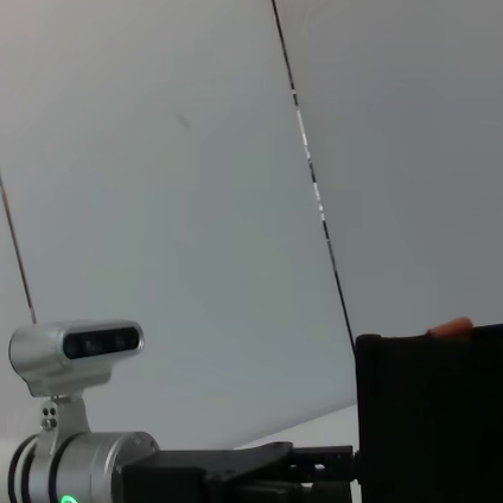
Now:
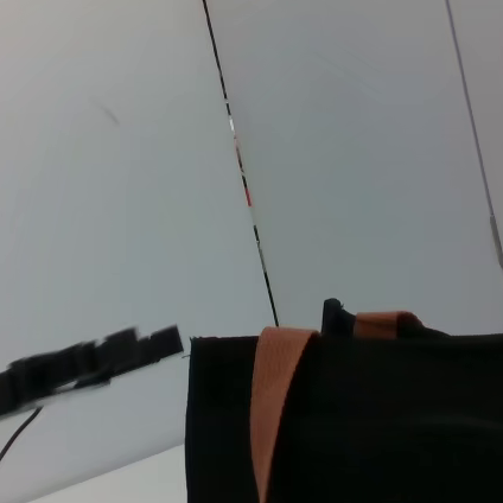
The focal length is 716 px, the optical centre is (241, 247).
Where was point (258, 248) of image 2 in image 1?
[324, 245]
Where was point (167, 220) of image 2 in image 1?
[235, 217]
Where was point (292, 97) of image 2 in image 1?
[362, 96]
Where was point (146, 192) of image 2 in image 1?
[215, 190]
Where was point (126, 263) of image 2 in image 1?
[195, 259]
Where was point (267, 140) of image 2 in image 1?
[335, 138]
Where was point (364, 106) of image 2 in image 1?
[436, 105]
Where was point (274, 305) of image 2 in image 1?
[340, 302]
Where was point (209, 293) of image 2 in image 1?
[275, 290]
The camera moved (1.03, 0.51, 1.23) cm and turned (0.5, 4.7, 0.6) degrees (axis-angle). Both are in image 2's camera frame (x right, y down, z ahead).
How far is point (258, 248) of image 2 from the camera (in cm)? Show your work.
Match in image 1: (324, 245)
Lens distortion: small
Corrected for the turn = (324, 245) rotated by (-0.5, -4.7, -0.6) degrees = (265, 251)
Parallax in x = 265 − 258 = 7 px, too small to triangulate
Depth by eye ≈ 98.9 cm
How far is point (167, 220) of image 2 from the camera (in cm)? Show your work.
Match in image 1: (235, 217)
Lens distortion: small
Corrected for the turn = (235, 217) rotated by (-0.5, -4.7, -0.6) degrees = (176, 224)
Parallax in x = 176 − 167 = 9 px, too small to triangulate
Depth by eye ≈ 94.0 cm
